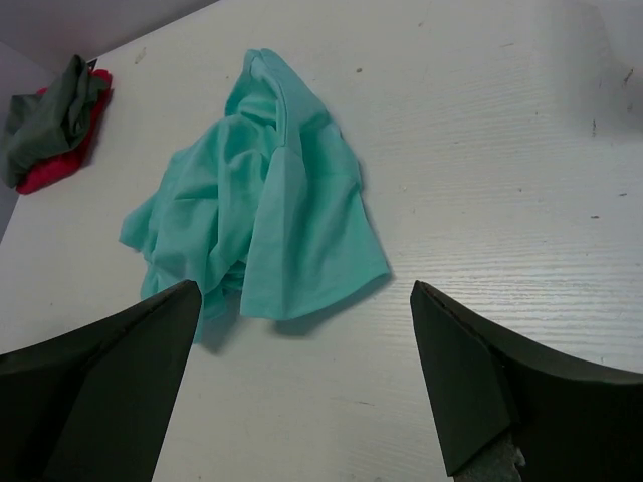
how much distance between gripper fingers and the cloth located at <255, 210>

approximately 20.4 centimeters

